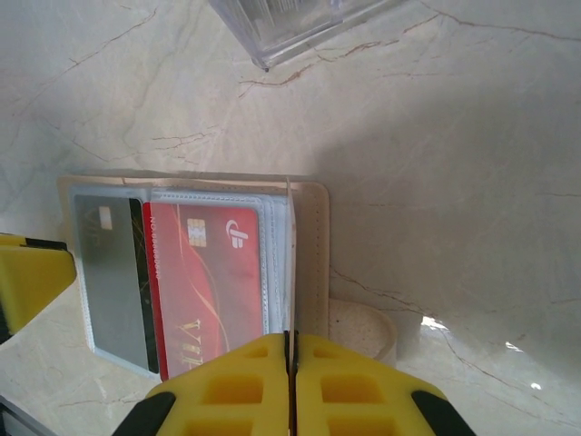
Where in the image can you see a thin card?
[289,263]

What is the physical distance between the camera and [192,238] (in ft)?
0.47

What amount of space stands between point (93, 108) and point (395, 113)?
14.9cm

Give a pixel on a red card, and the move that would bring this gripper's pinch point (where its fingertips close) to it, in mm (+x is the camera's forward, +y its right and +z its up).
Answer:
(204, 281), offset (50, -34, 10)

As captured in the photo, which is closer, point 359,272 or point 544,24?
point 544,24

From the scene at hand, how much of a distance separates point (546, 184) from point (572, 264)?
0.02 m

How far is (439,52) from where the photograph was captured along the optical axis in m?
0.10

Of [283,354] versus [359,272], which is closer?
[283,354]

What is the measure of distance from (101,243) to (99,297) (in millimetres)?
31

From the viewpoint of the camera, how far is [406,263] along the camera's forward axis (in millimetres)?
112

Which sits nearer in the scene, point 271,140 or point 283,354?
point 283,354

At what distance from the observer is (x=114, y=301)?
0.18 meters

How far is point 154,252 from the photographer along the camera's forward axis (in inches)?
6.08

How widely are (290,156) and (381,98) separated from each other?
0.04m

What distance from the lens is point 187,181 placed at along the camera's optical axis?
0.15 metres

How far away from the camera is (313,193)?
12.3 cm

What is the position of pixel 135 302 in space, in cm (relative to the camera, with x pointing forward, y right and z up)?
(17.0, -7.2, -4.0)

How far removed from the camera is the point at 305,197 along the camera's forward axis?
0.12 meters

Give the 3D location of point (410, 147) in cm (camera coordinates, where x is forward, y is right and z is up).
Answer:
(10.5, 3.7, 2.1)
